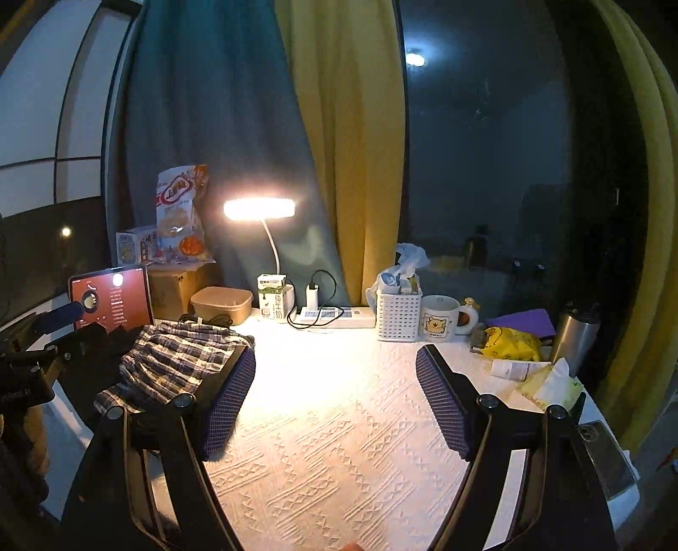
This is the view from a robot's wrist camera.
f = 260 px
(1) As seen in the photo, which lies farther from the camera: point (352, 268) or the white table at pixel (339, 445)? Use a full sentence.
Solution: Ranking point (352, 268) and the white table at pixel (339, 445) by depth, the farther comes out as point (352, 268).
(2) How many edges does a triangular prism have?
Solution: A triangular prism has nine edges.
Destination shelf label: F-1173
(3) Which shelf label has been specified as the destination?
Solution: F-1173
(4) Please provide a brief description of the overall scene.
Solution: The scene shows a white-covered table in front of a dark window with curtains, illuminated by a lit desk lamp. Various household items, including a checked cloth, a mug and a basket, are arranged around its edges. Two dark gripper assemblies extend into the foreground from the left and right.
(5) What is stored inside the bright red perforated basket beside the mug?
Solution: The basket is white, not red.
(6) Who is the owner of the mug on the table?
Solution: The photo cannot show who owns the mug.
